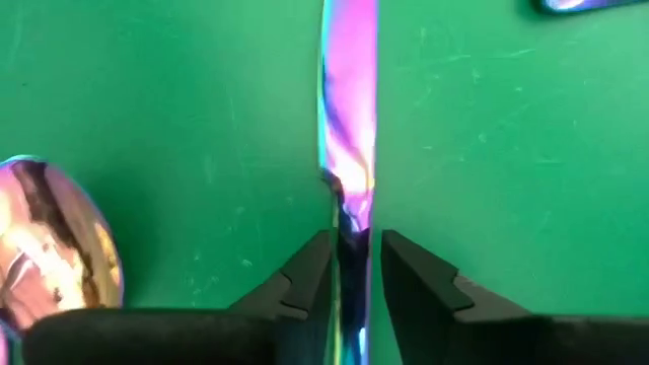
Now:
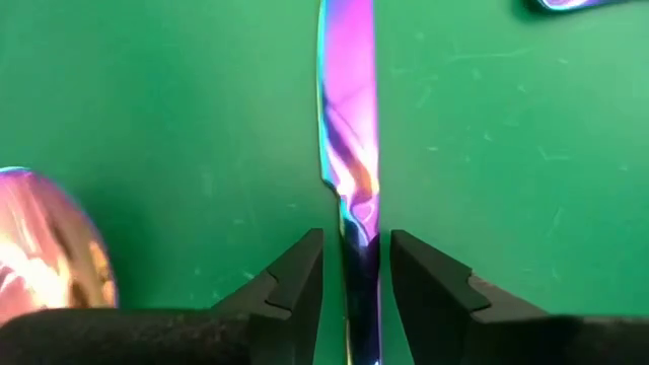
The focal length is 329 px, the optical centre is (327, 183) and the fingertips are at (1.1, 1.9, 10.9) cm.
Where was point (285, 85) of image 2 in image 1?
[287, 80]
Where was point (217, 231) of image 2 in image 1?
[216, 218]
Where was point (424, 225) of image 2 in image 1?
[415, 222]
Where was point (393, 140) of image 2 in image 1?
[390, 139]
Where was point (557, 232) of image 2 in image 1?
[545, 233]
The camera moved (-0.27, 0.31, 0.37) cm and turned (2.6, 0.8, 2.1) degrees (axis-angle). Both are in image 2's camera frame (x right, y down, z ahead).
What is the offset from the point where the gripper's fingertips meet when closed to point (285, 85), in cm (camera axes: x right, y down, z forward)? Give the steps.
Match in image 1: (287, 80)
Lens distortion: small
Corrected for the turn = (287, 80) rotated by (-2.6, -0.8, -2.1) degrees = (279, 98)
Shift in y = 98 - 85 = 13 px
Pixels from centre = 98 - 183 = -85 px
Depth = (focal length * move down - pixels from centre * move ahead) / shift = (329 * 0.31 - (-85) * 0.37) / 13 = (101.99 - (-31.45)) / 13 = 133.44 / 13 = 10.3 cm
Right of the camera = (x - centre x) * depth / focal length = (285 - 327) * 10.3 / 329 = -1.3 cm
Down from the camera = (y - centre y) * depth / focal length = (85 - 183) * 10.3 / 329 = -3.1 cm
Offset = (right, down, depth) - fingertips = (-1.3, -3.1, 10.3) - (1.1, 1.9, 10.9) = (-2.4, -5.0, -0.6) cm
Between the fingers? no
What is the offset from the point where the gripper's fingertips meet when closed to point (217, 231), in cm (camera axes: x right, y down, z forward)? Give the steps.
Match in image 1: (216, 218)
Lens distortion: small
Corrected for the turn = (216, 218) rotated by (-2.6, -0.8, -2.1) degrees = (212, 238)
Shift in y = 238 - 231 = 7 px, too small to triangulate
Depth by eye ≈ 10.1 cm
Right of the camera = (x - centre x) * depth / focal length = (217 - 327) * 10.1 / 329 = -3.4 cm
Down from the camera = (y - centre y) * depth / focal length = (231 - 183) * 10.1 / 329 = 1.5 cm
Offset = (right, down, depth) - fingertips = (-3.4, 1.5, 10.1) - (1.1, 1.9, 10.9) = (-4.5, -0.4, -0.8) cm
Between the fingers? maybe
